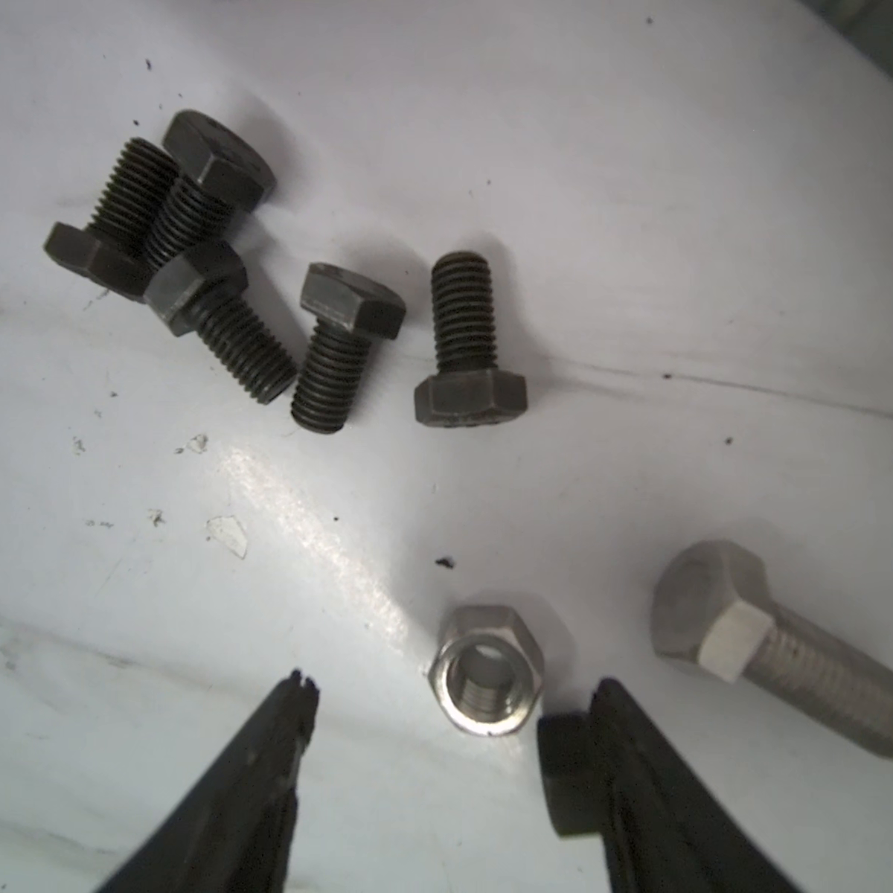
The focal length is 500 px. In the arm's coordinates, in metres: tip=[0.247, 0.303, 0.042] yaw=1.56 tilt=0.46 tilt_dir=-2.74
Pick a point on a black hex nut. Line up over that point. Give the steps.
Black hex nut: pixel (567, 772)
Going straight down, the gripper lands at: (455, 658)
Offset right in the image ≈ 0.025 m
Offset up in the image ≈ -0.018 m
Image right, in the arm's axes = (cos(yaw), sin(yaw)) = (cos(1.56), sin(1.56)) = (0.011, 1.000)
Image up, in the arm's axes = (-sin(yaw), cos(yaw)) = (-1.000, 0.011)
Move = offset right × image right + offset up × image up = 0.025 × (0.011, 1.000) + (-0.018) × (-1.000, 0.011) = (0.018, 0.025) m
Target = tip + move = (0.247, 0.303) + (0.018, 0.025) = (0.265, 0.328) m
Length of the move = √(0.018² + 0.025²) = 0.031 m
Already lined up (within 0.02 m)? 0.031 ≥ 0.02, so no
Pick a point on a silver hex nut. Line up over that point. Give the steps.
Silver hex nut: pixel (487, 668)
Going straight down, the gripper lands at: (455, 658)
Offset right in the image ≈ 0.007 m
Offset up in the image ≈ -0.006 m
Image right, in the arm's axes = (cos(yaw), sin(yaw)) = (cos(1.56), sin(1.56)) = (0.011, 1.000)
Image up, in the arm's axes = (-sin(yaw), cos(yaw)) = (-1.000, 0.011)
Move = offset right × image right + offset up × image up = 0.007 × (0.011, 1.000) + (-0.006) × (-1.000, 0.011) = (0.006, 0.007) m
Target = tip + move = (0.247, 0.303) + (0.006, 0.007) = (0.253, 0.310) m
Length of the move = √(0.006² + 0.007²) = 0.009 m
Already lined up (within 0.02 m)? 0.009 < 0.02, so yes
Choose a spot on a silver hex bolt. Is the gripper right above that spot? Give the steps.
Silver hex bolt: pixel (784, 657)
Going straight down, the gripper lands at: (455, 658)
Offset right in the image ≈ 0.064 m
Offset up in the image ≈ 0.009 m
Image right, in the arm's axes = (cos(yaw), sin(yaw)) = (cos(1.56), sin(1.56)) = (0.011, 1.000)
Image up, in the arm's axes = (-sin(yaw), cos(yaw)) = (-1.000, 0.011)
Move = offset right × image right + offset up × image up = 0.064 × (0.011, 1.000) + 0.009 × (-1.000, 0.011) = (-0.008, 0.064) m
Target = tip + move = (0.247, 0.303) + (-0.008, 0.064) = (0.239, 0.367) m
Length of the move = √((-0.008)² + 0.064²) = 0.064 m
Lined up (within 0.02 m)? 0.064 ≥ 0.02, so no
